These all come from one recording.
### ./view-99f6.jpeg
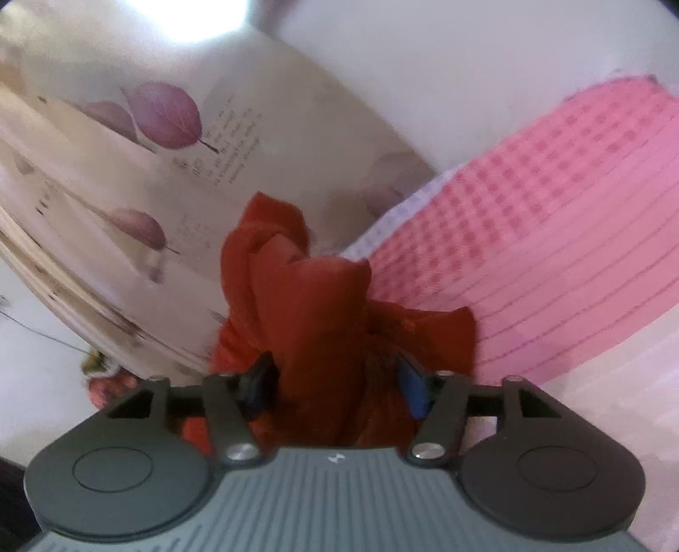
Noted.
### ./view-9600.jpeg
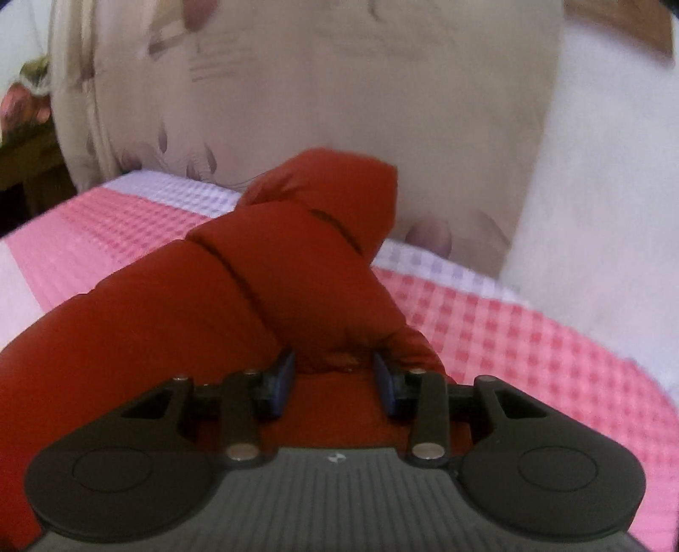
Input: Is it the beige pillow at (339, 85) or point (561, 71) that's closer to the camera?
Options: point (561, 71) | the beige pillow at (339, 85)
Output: point (561, 71)
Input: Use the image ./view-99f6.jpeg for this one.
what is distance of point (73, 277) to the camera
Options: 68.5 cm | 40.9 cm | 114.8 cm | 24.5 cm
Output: 68.5 cm
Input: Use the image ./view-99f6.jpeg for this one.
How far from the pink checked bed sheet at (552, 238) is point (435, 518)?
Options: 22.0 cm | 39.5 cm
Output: 22.0 cm
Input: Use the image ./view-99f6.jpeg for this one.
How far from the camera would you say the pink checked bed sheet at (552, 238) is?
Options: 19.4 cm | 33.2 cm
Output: 19.4 cm
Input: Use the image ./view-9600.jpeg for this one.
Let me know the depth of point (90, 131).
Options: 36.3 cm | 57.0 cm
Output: 57.0 cm
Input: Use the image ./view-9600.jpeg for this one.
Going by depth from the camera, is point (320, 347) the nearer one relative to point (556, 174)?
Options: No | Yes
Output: Yes
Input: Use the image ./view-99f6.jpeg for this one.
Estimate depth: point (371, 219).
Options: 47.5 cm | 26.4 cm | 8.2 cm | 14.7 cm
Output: 47.5 cm
